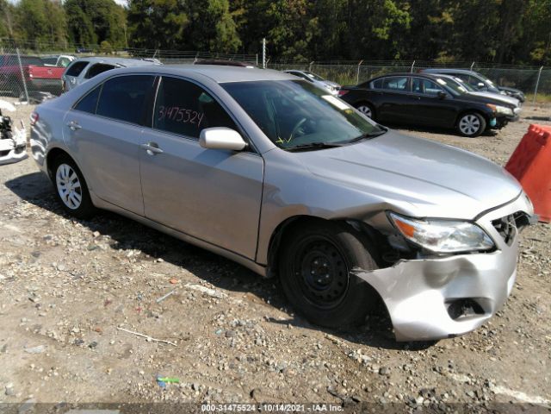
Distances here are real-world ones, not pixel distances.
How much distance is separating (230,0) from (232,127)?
50631mm

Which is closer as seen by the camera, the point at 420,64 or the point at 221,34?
the point at 420,64

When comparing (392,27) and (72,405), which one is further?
(392,27)

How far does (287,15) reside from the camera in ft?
144

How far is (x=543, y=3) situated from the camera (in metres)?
32.7

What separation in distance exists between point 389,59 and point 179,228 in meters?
38.8

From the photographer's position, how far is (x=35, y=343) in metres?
2.82

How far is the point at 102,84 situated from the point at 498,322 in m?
4.14

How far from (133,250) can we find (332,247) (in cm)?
219

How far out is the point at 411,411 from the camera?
7.75 ft

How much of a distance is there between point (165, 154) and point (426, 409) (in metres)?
2.60

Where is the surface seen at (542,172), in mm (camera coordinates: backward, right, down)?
(-4969, 3058, -389)

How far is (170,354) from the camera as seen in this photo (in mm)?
2748

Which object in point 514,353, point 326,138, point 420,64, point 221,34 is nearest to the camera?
point 514,353

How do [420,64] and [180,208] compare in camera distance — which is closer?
[180,208]

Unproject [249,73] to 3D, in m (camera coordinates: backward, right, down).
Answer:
(-3.88, -0.23, -1.19)

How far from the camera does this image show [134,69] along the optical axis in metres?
4.14

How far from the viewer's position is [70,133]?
14.8 feet

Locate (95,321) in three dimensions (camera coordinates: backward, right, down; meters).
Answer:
(-3.07, -1.28, 0.81)

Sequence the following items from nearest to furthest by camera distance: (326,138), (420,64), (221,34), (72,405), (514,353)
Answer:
(72,405) < (514,353) < (326,138) < (420,64) < (221,34)

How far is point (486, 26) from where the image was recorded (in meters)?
34.2

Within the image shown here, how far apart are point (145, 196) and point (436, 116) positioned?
10.2 metres

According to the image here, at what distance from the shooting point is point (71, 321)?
3.06 m
